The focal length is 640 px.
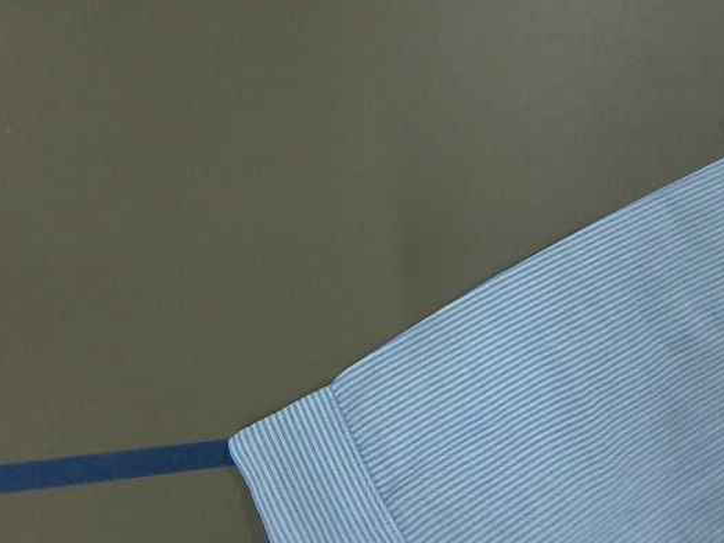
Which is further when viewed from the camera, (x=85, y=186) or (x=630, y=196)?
(x=630, y=196)

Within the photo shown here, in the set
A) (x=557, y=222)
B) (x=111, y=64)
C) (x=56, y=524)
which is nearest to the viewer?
(x=56, y=524)

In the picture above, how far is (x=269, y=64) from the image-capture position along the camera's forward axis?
266 mm

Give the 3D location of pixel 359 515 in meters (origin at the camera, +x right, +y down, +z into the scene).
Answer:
(-0.001, 0.091, 0.243)

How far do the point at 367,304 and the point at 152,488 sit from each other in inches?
4.14

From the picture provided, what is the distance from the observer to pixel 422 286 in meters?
0.264

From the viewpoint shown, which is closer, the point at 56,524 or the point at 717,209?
the point at 56,524

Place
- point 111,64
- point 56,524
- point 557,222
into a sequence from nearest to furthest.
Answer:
point 56,524, point 111,64, point 557,222

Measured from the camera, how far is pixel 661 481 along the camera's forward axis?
265 mm

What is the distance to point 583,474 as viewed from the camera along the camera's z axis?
0.259m

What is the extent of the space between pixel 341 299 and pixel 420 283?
3.3cm

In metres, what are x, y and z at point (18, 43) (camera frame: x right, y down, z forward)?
(-0.134, -0.089, 0.252)

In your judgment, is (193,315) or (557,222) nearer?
(193,315)

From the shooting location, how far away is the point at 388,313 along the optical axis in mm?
261

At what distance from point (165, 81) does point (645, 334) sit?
8.87 inches

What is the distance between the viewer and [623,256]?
0.276 metres

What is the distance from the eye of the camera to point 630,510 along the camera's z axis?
0.858 ft

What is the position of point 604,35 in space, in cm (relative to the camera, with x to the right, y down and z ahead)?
(11.2, -10.9, 29.3)

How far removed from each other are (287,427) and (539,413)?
0.101 meters

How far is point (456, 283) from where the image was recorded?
0.876ft

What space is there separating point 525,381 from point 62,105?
213 millimetres

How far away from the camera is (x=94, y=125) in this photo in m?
0.253

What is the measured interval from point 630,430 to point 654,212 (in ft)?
0.311
